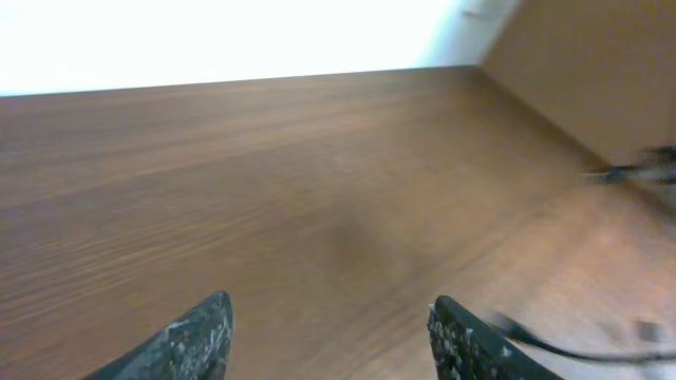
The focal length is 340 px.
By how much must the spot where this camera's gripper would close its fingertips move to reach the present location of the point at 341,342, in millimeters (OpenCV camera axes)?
(4, 98, 201)

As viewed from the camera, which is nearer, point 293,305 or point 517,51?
point 293,305

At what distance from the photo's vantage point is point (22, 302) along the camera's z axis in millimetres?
238

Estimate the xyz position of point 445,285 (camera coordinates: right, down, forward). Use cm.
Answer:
(11.8, 10.5, 38.0)

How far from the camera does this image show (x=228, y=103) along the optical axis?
0.47m

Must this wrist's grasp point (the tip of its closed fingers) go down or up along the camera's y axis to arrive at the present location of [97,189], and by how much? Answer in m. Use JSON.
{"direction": "up", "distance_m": 0.035}

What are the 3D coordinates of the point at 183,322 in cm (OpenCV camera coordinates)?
(-3.3, 2.8, 7.3)

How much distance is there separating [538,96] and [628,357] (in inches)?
27.81

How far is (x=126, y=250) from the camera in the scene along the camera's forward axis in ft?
0.94

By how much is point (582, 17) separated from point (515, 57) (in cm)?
16.4

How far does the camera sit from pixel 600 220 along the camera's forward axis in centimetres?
60.7

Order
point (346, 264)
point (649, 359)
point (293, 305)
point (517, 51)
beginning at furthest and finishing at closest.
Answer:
point (517, 51), point (649, 359), point (346, 264), point (293, 305)

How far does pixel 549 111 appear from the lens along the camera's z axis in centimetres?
89.9

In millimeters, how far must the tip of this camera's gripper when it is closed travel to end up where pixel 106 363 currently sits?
224

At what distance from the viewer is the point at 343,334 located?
0.991 ft

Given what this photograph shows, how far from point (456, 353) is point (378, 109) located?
0.56 meters

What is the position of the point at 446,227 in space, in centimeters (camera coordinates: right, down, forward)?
(14.1, 4.8, 44.9)

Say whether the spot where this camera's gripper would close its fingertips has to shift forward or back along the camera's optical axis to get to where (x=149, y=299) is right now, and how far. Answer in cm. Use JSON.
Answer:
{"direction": "forward", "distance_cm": 17.2}

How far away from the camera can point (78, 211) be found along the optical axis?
0.30m

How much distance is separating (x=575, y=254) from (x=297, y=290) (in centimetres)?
43.6

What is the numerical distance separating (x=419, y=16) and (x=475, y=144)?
279 millimetres

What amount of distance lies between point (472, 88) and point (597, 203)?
38.1 cm

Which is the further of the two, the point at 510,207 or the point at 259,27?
the point at 510,207

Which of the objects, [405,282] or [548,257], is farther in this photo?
[548,257]

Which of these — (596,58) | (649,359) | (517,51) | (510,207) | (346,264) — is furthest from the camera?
(517,51)

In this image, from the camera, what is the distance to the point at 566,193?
0.63 metres

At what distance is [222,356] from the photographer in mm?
89
